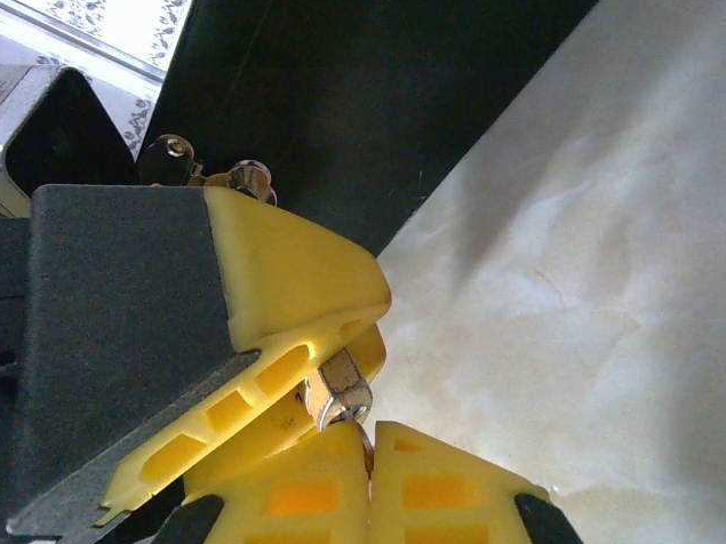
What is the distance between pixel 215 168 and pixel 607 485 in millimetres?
127

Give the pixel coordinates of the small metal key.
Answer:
(336, 394)

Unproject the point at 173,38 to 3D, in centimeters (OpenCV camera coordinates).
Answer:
(-27.2, -33.5, 64.2)

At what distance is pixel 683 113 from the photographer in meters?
0.089

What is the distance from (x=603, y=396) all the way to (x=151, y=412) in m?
0.080

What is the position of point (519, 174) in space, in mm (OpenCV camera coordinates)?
(42, -26, 121)

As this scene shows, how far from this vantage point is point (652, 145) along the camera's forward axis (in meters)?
0.092

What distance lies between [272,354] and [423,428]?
0.066 m

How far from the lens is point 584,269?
0.097 meters

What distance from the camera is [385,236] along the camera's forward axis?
0.166 metres

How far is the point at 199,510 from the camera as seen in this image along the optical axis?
6.0 cm

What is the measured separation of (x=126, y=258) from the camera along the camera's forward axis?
7.4 centimetres

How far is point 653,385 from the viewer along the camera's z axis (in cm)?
7.9

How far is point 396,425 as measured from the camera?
88 mm

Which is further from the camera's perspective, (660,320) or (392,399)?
(392,399)

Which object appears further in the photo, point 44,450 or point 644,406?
point 644,406

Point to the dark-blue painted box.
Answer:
[374,101]

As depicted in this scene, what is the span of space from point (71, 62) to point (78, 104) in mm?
686

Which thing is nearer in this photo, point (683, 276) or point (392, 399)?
point (683, 276)
